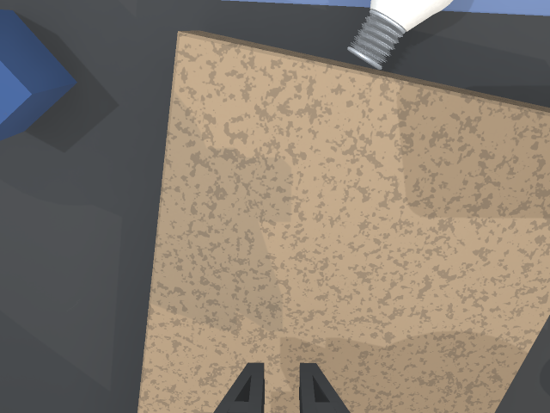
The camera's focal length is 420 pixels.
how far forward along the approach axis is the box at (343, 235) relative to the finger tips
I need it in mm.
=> 17
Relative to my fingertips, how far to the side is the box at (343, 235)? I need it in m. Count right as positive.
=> +0.018
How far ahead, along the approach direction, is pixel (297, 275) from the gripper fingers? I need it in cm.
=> 1.7
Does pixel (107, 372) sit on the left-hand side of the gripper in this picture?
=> yes
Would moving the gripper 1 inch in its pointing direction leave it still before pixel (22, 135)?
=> yes
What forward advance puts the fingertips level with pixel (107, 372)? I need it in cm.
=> 4.9
